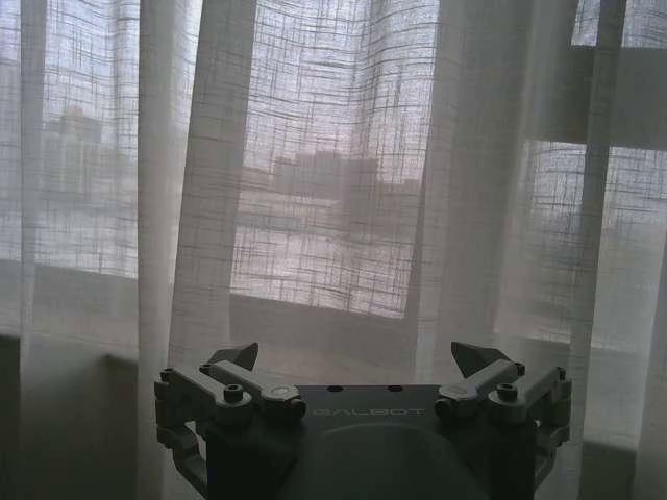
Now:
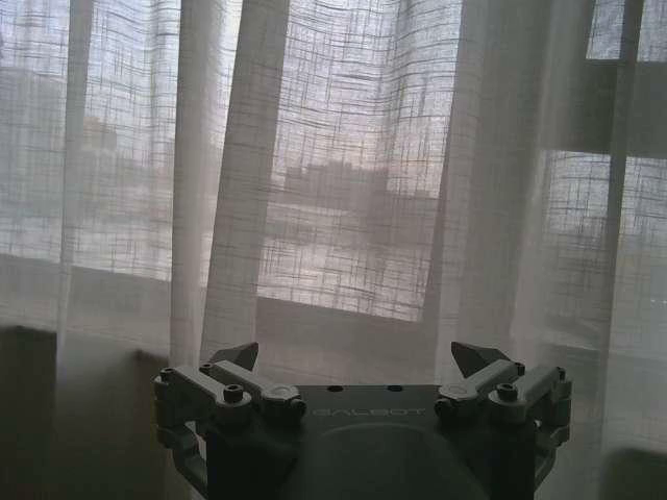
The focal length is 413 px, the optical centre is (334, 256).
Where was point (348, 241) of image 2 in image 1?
[323, 239]
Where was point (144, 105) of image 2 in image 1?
[107, 96]
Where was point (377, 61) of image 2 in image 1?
[351, 48]
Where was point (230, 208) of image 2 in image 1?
[197, 206]
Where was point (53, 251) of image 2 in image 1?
[14, 252]
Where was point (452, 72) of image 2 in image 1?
[429, 59]
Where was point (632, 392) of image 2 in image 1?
[616, 390]
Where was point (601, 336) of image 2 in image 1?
[585, 336]
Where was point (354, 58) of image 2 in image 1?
[327, 45]
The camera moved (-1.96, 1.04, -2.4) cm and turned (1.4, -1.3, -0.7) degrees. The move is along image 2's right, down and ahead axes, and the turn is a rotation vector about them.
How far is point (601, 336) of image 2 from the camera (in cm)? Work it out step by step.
Match in image 1: (585, 336)
Lens distortion: small
Without the rotation = (585, 336) rotated by (-1.4, 1.3, 0.7) degrees = (598, 351)
Shift in y = 351 − 336 = 15 px
Pixels from centre = 351 − 256 = 95 px
Depth = (focal length × move down − pixels from centre × move ahead) ÷ shift = (413 × 1.04 − 95 × (-2.4)) ÷ 15 = (429.52 − (-228)) ÷ 15 = 657.52 ÷ 15 = 43.8 cm
